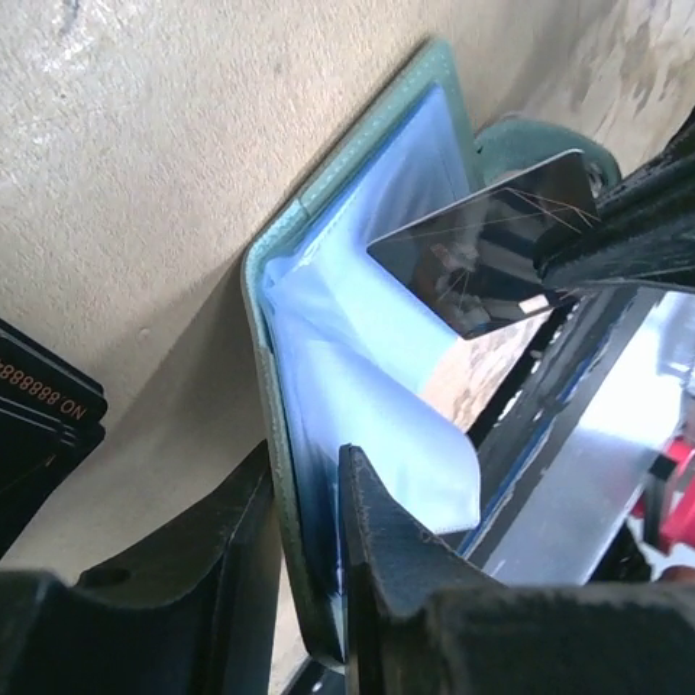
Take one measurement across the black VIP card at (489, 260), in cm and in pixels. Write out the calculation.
True size ~ 5.4 cm
Edge pixels: (416, 296), (595, 210)
Size in pixels = sqrt((595 - 416)**2 + (296 - 210)**2) = 199 px
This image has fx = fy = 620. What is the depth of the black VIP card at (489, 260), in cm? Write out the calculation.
Distance = focal length * true size / size in pixels = 620 * 5.4 / 199 = 16.8 cm
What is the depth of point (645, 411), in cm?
58.1
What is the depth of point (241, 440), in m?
0.172
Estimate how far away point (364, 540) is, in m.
0.086
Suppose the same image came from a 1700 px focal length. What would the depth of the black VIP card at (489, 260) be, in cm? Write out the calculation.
Distance = focal length * true size / size in pixels = 1700 * 5.4 / 199 = 46.1 cm
